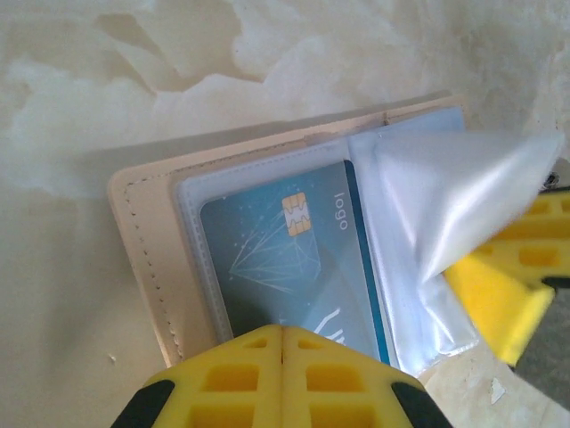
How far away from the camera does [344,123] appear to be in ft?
0.420

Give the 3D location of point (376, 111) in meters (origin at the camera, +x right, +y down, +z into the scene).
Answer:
(0.038, -0.042, 0.138)

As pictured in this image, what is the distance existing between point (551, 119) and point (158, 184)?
275 millimetres

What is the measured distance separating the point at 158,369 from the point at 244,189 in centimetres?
5.1

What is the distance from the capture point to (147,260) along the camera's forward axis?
0.286ft

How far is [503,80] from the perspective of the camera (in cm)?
20.3

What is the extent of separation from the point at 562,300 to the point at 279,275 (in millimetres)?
76

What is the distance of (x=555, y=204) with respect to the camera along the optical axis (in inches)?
4.89

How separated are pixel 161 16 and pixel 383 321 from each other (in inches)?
4.60

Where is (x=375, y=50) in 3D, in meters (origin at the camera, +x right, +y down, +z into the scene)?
(0.039, -0.067, 0.140)

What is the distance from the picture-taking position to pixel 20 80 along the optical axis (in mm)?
74

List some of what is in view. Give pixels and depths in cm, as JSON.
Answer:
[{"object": "tan card holder", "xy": [142, 232], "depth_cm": 8.7}, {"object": "bright blue credit card", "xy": [285, 259], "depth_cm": 10.3}]

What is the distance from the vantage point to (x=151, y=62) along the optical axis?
90mm

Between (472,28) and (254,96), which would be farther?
(472,28)

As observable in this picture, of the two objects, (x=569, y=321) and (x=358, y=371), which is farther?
(x=569, y=321)

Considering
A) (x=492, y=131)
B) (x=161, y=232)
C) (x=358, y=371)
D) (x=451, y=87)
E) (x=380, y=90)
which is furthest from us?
(x=492, y=131)

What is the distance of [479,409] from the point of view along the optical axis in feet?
0.562

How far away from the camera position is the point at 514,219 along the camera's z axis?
0.119m
